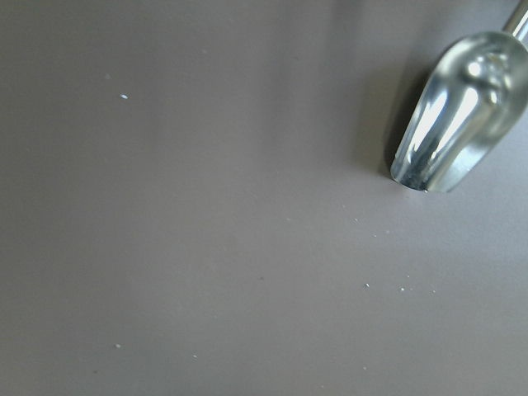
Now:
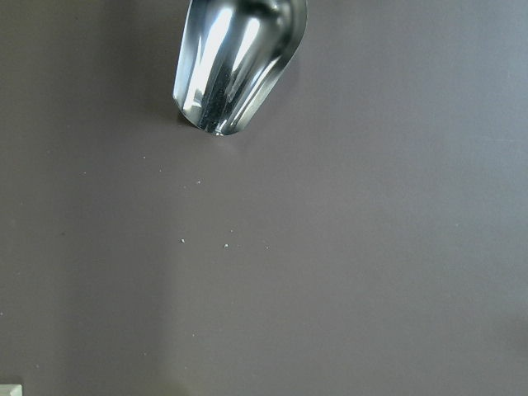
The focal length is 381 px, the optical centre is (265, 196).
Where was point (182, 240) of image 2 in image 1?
[367, 284]
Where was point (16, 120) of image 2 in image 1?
[229, 160]
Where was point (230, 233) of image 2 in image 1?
[406, 278]
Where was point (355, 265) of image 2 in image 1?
[494, 306]
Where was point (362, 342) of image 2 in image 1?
[488, 367]
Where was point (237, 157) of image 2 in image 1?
[421, 211]
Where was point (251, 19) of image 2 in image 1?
[468, 90]
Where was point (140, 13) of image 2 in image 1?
[358, 61]
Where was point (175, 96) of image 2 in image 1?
[394, 156]
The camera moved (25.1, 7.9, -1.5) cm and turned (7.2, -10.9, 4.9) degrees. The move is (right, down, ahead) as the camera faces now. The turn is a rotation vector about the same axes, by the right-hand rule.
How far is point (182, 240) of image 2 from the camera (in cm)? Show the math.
Match in image 1: (367, 284)
Lens distortion: small
Corrected for the turn = (367, 284) rotated by (-7.2, 10.9, -4.9) degrees = (466, 332)
Disparity in x = 466 − 182 = 284 px
Pixels from centre = 466 − 265 = 201 px
Depth = (focal length × move right − pixels from centre × move ahead) / disparity = (381 × 25.1 − 201 × (-1.5)) / 284 = (9563.1 − (-301.5)) / 284 = 9864.6 / 284 = 34.7 cm
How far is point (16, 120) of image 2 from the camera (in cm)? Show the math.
Match in image 1: (229, 160)
Lens distortion: small
Corrected for the turn = (229, 160) rotated by (-7.2, 10.9, -4.9) degrees = (301, 208)
Disparity in x = 301 − 16 = 285 px
Pixels from centre = 301 − 265 = 36 px
Depth = (focal length × move right − pixels from centre × move ahead) / disparity = (381 × 25.1 − 36 × (-1.5)) / 285 = (9563.1 − (-54)) / 285 = 9617.1 / 285 = 33.7 cm
